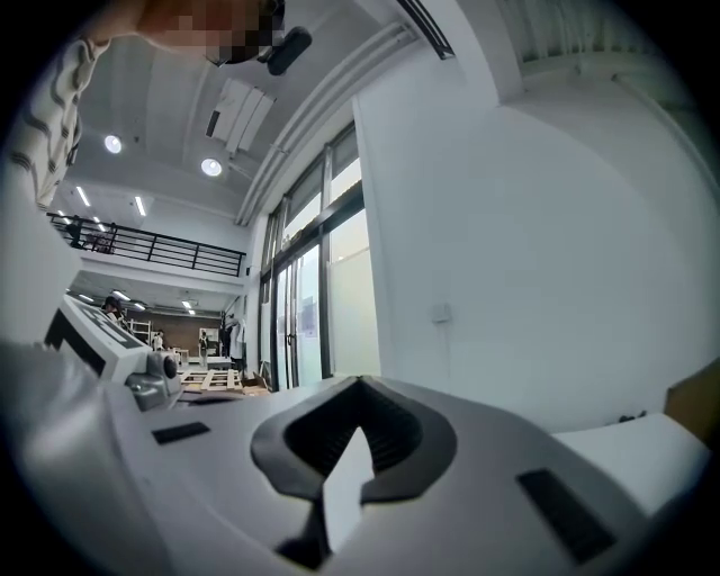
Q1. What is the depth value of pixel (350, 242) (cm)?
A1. 181.5

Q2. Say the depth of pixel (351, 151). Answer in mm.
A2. 2178

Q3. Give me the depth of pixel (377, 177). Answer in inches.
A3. 45.9

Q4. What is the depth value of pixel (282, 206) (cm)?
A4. 354.5

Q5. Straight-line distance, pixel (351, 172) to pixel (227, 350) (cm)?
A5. 403.7

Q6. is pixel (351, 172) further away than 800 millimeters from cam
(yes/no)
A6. yes

